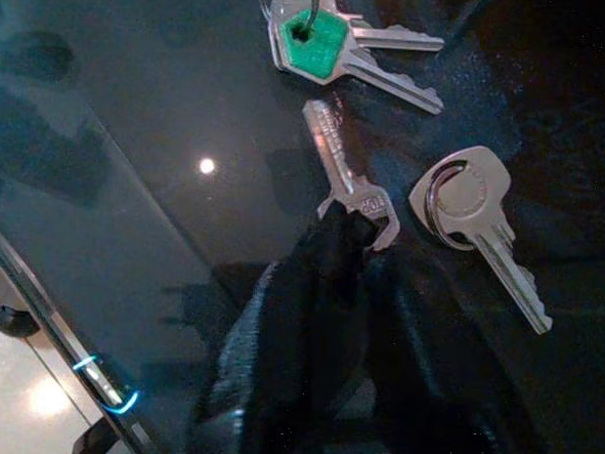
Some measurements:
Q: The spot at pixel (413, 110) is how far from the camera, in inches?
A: 4.8 inches
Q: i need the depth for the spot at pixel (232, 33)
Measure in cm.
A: 11.5 centimetres
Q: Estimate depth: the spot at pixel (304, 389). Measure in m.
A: 0.062 metres
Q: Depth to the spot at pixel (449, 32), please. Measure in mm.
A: 126 millimetres
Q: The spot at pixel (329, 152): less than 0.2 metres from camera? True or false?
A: true
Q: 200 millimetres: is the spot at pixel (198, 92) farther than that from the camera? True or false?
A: false
